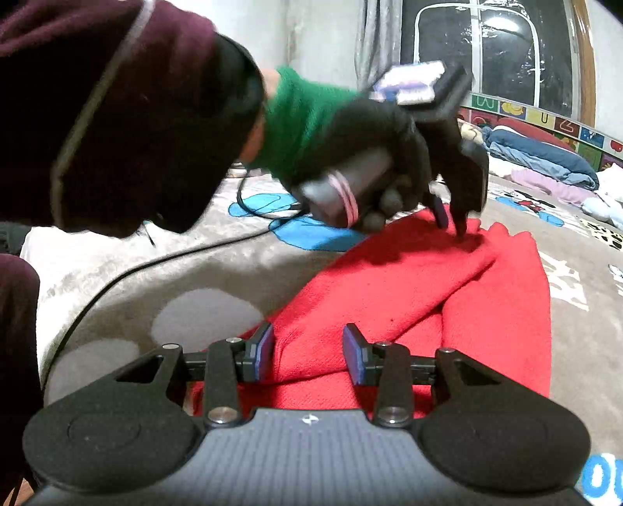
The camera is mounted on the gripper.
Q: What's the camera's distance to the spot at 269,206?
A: around 0.39 meters
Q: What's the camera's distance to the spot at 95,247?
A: around 0.29 meters
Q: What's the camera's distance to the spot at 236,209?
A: around 0.38 meters
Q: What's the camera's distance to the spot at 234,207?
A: around 0.39 meters
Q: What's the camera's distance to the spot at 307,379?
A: around 0.13 meters
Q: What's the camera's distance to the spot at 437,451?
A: around 0.04 meters
